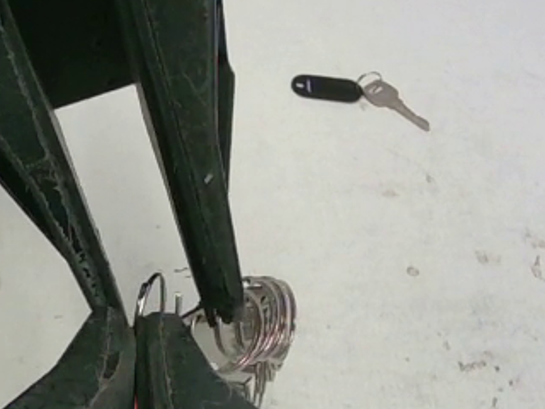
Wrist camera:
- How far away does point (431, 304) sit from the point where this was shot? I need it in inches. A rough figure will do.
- 17in.
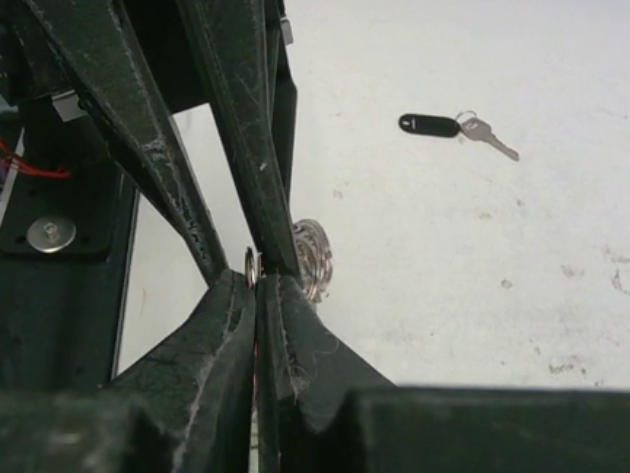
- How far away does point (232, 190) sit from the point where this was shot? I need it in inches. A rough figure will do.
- 17in.
